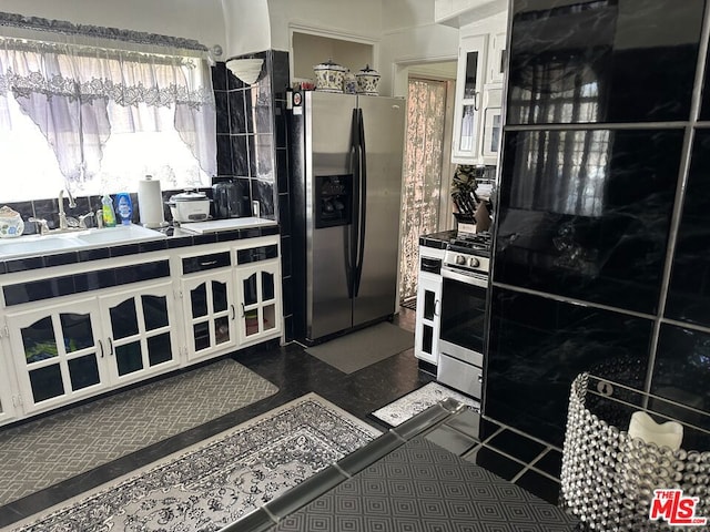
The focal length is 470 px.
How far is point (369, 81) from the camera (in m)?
3.67
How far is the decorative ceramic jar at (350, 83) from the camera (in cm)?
365.0
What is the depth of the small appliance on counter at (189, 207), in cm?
350.2
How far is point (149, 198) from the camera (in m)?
3.32
